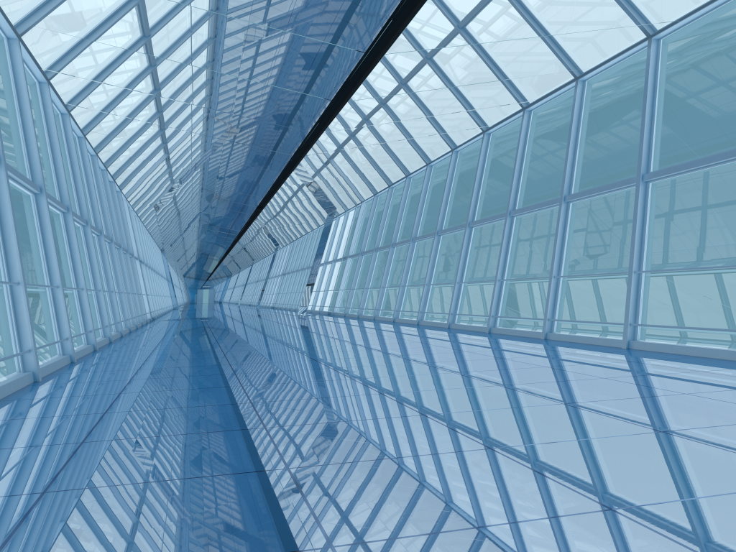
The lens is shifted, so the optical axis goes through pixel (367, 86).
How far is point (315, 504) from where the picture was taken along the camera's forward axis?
229 centimetres

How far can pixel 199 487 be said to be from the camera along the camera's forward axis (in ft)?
8.28

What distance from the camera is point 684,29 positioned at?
51831 millimetres

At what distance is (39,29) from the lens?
857 cm

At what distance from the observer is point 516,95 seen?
11.6 metres

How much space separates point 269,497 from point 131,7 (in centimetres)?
615

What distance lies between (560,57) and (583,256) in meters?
33.7

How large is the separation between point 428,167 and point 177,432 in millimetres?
15350

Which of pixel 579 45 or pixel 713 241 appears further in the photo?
pixel 713 241

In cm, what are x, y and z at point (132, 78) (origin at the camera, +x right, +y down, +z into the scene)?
(-384, -12, 992)

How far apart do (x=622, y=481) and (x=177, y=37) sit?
696 centimetres

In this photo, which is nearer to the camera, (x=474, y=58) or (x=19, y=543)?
(x=19, y=543)

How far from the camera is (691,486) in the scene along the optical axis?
7.78 feet

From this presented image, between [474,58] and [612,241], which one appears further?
[612,241]

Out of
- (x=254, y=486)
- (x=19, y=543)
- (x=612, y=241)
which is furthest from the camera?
(x=612, y=241)

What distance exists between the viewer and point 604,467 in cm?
266

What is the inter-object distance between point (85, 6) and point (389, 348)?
20.3ft

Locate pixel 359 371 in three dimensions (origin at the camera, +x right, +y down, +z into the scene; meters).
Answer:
(-0.08, 2.89, 6.16)

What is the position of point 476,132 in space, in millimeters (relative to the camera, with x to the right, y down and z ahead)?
(2640, 1128, 14850)

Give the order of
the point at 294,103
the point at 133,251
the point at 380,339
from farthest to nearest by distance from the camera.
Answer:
the point at 133,251 → the point at 380,339 → the point at 294,103

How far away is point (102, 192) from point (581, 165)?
34.9 metres

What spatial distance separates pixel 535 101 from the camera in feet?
41.6

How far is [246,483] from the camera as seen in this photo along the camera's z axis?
2564mm
